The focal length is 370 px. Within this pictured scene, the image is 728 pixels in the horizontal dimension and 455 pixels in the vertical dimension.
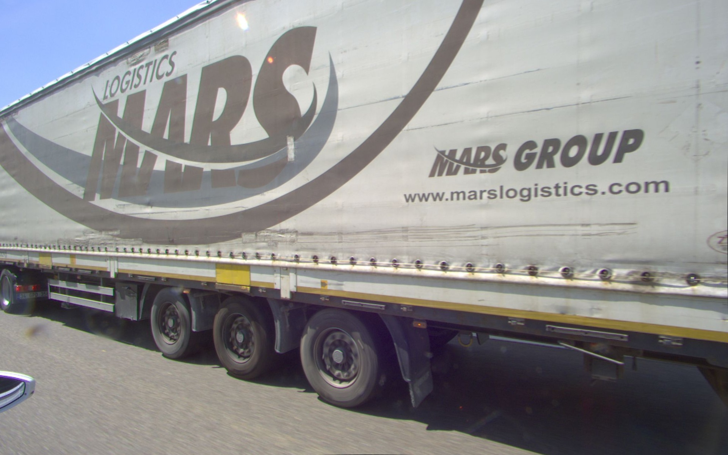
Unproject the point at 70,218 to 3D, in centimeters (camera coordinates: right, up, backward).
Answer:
(-471, 25, -596)

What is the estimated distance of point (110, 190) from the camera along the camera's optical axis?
5284 millimetres

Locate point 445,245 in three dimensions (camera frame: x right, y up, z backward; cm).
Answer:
(59, -8, -269)

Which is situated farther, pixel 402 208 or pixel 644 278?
pixel 402 208

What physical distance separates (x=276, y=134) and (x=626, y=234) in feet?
9.48

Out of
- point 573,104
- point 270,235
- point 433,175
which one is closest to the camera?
point 573,104

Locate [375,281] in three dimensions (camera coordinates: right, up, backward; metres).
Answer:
(0.09, -0.37, -2.98)

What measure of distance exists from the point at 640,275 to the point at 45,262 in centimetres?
863

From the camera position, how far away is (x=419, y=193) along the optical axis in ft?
9.18

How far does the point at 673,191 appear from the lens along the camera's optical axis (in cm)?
201

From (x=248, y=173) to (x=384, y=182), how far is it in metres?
1.57

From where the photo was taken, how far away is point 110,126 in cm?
530

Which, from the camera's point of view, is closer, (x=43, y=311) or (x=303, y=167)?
(x=303, y=167)

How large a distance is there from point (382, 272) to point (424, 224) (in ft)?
1.61

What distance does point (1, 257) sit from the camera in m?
7.70

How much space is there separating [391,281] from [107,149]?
4807 mm

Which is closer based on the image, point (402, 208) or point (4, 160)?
point (402, 208)

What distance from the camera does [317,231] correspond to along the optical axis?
3281 mm

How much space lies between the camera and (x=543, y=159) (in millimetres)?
2338

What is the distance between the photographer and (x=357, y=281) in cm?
309

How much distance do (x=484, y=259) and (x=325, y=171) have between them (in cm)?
152

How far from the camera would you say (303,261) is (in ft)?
11.0

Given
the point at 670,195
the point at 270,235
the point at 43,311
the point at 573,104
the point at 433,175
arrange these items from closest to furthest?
the point at 670,195 → the point at 573,104 → the point at 433,175 → the point at 270,235 → the point at 43,311
